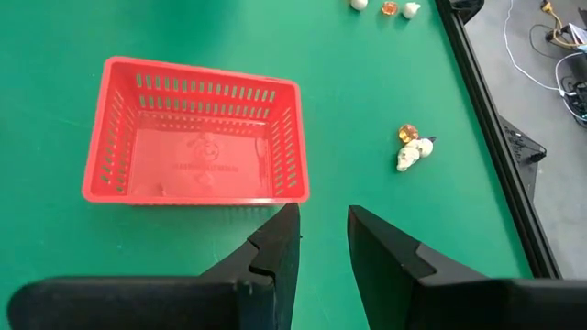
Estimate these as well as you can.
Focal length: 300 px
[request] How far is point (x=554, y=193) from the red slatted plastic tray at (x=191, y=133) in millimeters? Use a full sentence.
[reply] The direct distance between point (x=554, y=193) and the red slatted plastic tray at (x=191, y=133) works out to 2336 mm.
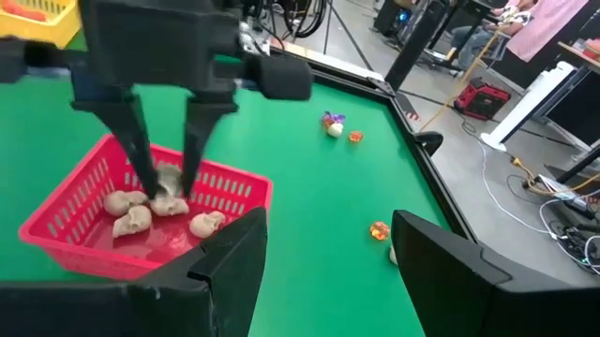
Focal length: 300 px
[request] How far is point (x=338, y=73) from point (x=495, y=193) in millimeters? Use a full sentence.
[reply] The direct distance between point (x=338, y=73) and point (x=495, y=193) works out to 2297 mm.
